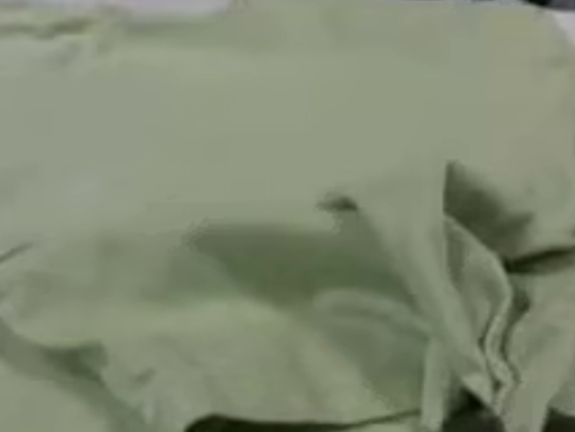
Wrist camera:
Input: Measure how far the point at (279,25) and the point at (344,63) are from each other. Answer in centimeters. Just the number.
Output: 5.7
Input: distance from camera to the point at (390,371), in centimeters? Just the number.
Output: 24.3
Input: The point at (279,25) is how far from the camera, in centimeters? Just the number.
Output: 48.0
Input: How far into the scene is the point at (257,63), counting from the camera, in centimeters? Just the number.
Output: 44.9
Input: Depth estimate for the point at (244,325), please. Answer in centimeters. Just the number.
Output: 27.1
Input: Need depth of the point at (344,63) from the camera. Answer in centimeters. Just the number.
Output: 43.9
